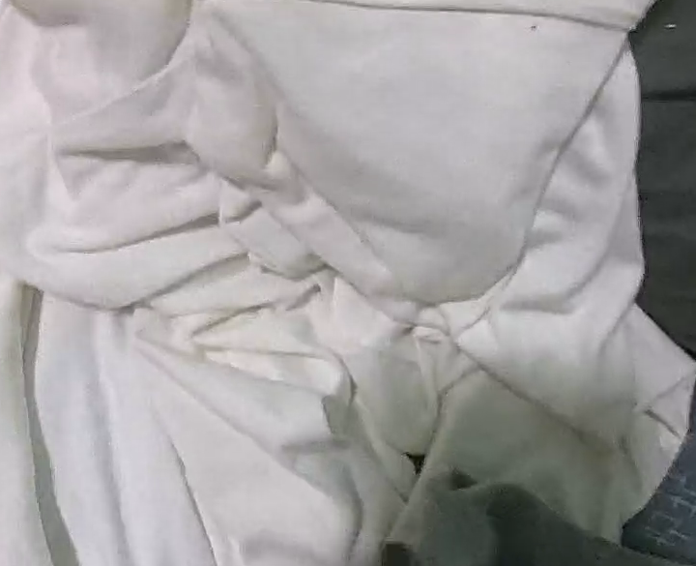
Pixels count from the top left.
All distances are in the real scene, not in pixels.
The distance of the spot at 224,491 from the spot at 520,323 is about 105 millimeters.
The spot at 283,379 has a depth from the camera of 185 millimeters.
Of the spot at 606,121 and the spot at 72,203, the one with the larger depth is the spot at 72,203.
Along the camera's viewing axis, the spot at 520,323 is 180 millimeters out.
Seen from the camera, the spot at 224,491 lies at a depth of 173 millimeters.
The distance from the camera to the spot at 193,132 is 161 millimeters.
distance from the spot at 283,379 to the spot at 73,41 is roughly 131 millimeters
